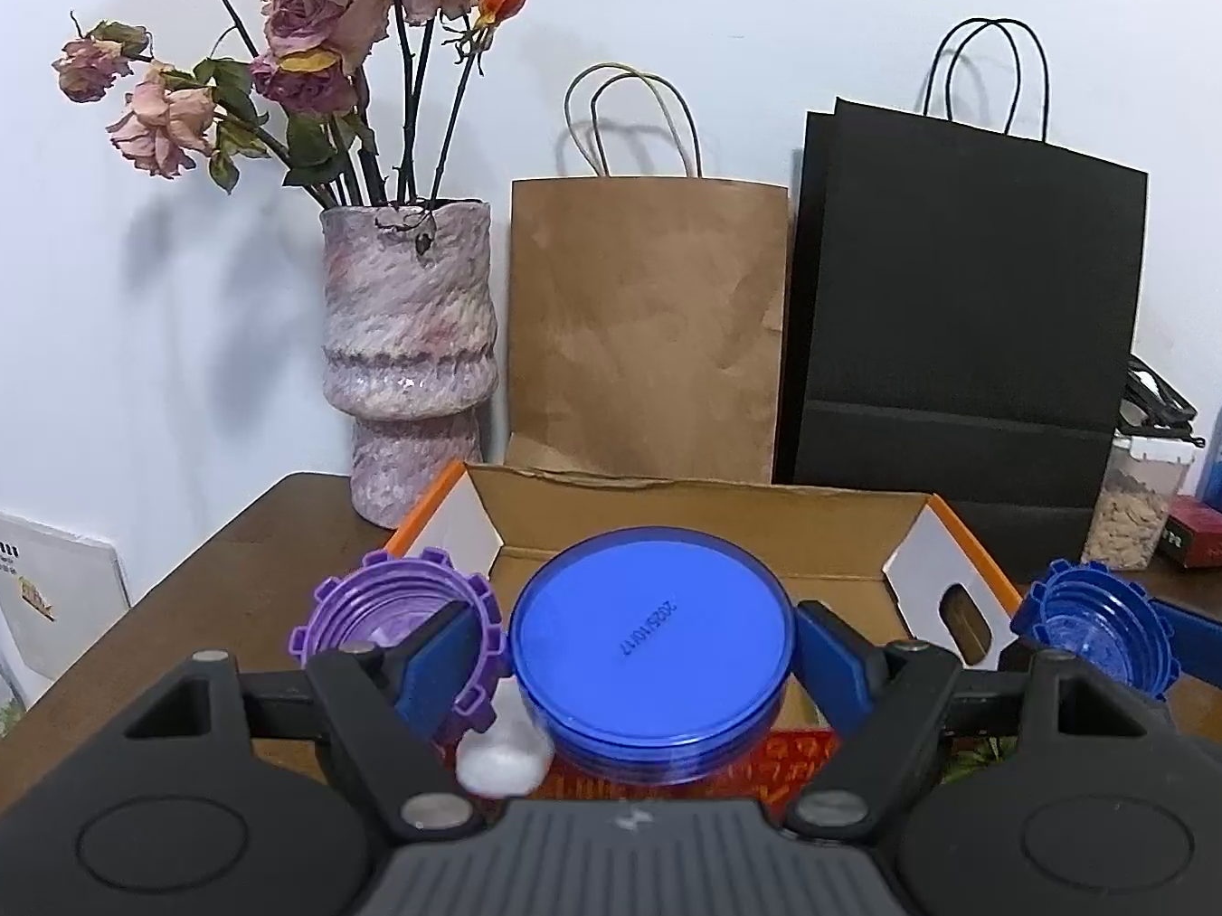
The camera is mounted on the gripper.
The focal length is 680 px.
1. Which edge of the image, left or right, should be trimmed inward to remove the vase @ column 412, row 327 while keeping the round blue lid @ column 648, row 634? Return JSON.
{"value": "left"}
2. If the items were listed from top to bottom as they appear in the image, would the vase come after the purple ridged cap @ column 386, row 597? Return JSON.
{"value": "no"}
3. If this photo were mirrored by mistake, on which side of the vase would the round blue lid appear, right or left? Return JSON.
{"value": "left"}
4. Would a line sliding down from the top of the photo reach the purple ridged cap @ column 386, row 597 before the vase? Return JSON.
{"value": "no"}
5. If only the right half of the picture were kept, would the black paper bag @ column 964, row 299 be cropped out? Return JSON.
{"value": "no"}
